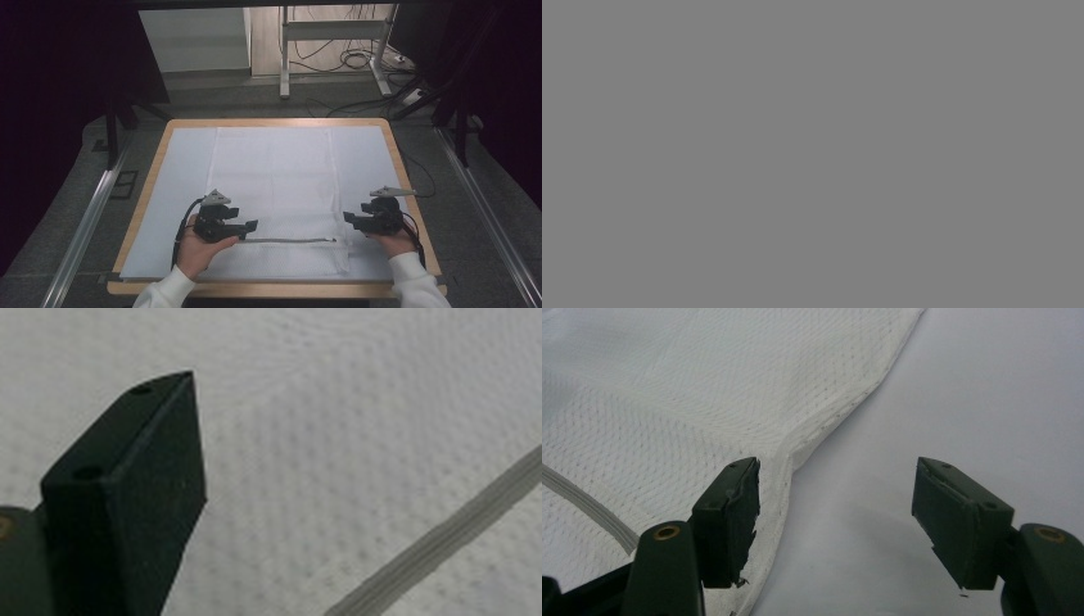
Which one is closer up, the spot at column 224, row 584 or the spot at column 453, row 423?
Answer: spot at column 224, row 584
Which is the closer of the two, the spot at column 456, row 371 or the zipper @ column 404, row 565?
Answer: zipper @ column 404, row 565
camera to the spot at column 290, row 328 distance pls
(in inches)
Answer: 8.4
